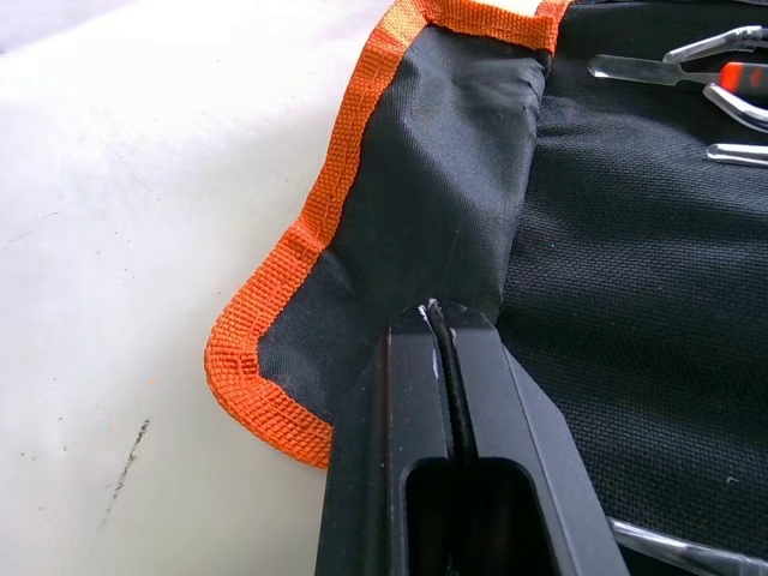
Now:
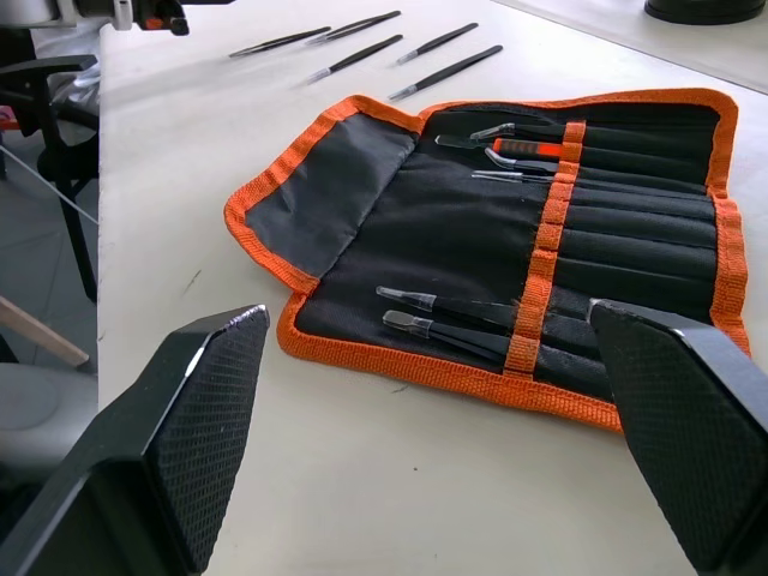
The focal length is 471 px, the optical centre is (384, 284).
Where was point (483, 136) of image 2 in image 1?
[689, 55]
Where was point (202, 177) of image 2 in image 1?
[126, 159]
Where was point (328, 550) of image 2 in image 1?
out of view
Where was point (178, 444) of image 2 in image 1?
on the gripper
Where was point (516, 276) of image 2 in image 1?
out of view
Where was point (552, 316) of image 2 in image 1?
out of view
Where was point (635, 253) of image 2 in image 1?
out of view
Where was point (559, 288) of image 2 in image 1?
out of view
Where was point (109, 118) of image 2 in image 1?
out of view
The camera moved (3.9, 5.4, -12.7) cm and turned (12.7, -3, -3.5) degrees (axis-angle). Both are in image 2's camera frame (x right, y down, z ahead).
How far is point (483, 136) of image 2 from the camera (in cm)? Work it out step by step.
Same point in image 1: (689, 55)
Lens distortion: small
With the camera's turn undone = (689, 55) rotated by (-12.7, 3, 3.5) degrees = (711, 186)
Disparity in x = 711 - 483 = 228 px
Pixels from centre = 711 - 384 = 327 px
Depth = (focal length * move right - pixels from centre * move ahead) / disparity = (471 * 3.9 - 327 * (-12.7)) / 228 = (1836.9 - (-4152.9)) / 228 = 5989.8 / 228 = 26.3 cm
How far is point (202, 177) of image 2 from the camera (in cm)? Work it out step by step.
Same point in image 1: (126, 159)
Lens distortion: small
With the camera's turn undone = (126, 159) rotated by (-12.7, 3, 3.5) degrees = (170, 254)
Disparity in y = 254 - 177 = 77 px
Pixels from centre = 254 - 284 = -30 px
Depth = (focal length * move down - pixels from centre * move ahead) / disparity = (471 * 5.4 - (-30) * (-12.7)) / 77 = (2543.4 - 381) / 77 = 2162.4 / 77 = 28.1 cm
